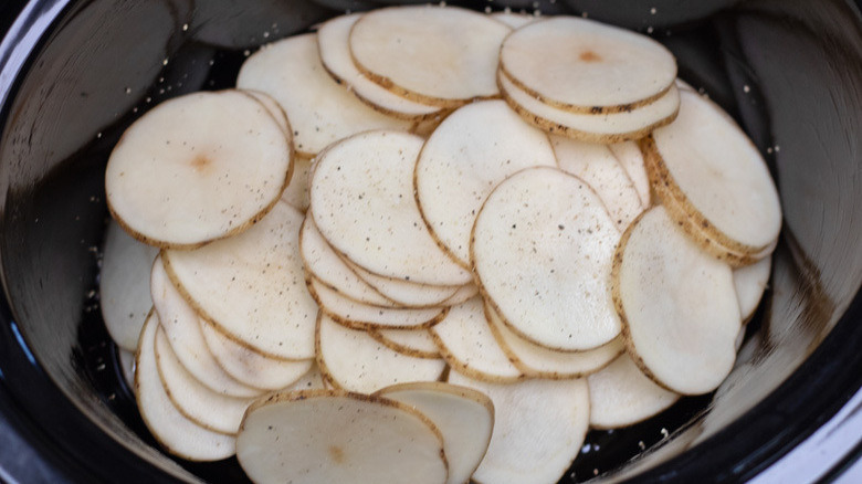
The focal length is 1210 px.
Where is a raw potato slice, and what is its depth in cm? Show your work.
Position in the image: (198, 170)
Endpoints: (109, 206), (282, 135)
Size in the image = √((282 − 109)² + (206 − 135)²) = 187 px
Actual size ≈ 6.7 cm
Distance from the camera = focal length × actual size / size in the image = 1210 × 6.7 / 187 = 43.4 cm
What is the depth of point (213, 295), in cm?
42.4
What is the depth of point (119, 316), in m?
0.445
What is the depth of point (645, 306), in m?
0.418
